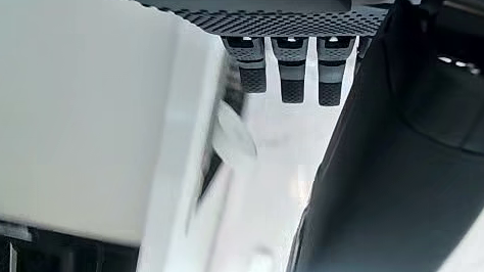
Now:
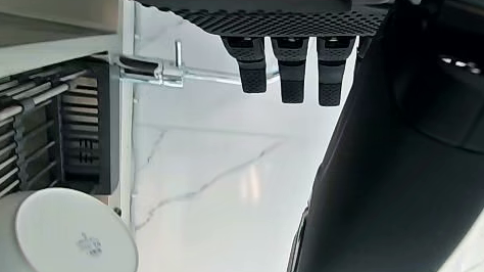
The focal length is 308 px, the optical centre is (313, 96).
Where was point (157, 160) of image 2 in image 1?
[257, 113]
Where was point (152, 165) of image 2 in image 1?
[253, 116]
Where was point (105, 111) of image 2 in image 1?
hidden
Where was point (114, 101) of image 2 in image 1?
hidden
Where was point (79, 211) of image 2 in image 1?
[229, 116]
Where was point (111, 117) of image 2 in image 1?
hidden
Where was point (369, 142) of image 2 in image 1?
on the gripper
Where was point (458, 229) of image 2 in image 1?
on the gripper
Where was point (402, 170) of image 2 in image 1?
on the gripper
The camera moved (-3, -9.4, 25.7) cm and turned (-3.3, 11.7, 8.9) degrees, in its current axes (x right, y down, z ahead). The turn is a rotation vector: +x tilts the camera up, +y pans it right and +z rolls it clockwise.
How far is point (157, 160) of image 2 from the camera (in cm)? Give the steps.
In image 1: (257, 113)
Lens distortion: small
With the camera's turn undone = (257, 113) rotated by (3.3, -11.7, -8.9) degrees = (191, 110)
Disparity in y = 110 - 160 = -50 px
Pixels from centre = 110 - 96 = 14 px
Depth = (focal length × move down - pixels from centre × move ahead) / disparity = (308 × (-9.4) - 14 × 25.7) / (-50) = (-2895.2 - 359.8) / (-50) = -3255 / (-50) = 65.1 cm
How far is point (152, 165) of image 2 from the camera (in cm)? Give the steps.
In image 1: (253, 116)
Lens distortion: small
With the camera's turn undone = (253, 116) rotated by (3.3, -11.7, -8.9) degrees = (187, 114)
Disparity in y = 114 - 165 = -51 px
Pixels from centre = 114 - 96 = 18 px
Depth = (focal length × move down - pixels from centre × move ahead) / disparity = (308 × (-9.4) - 18 × 25.7) / (-51) = (-2895.2 - 462.6) / (-51) = -3357.8 / (-51) = 65.8 cm
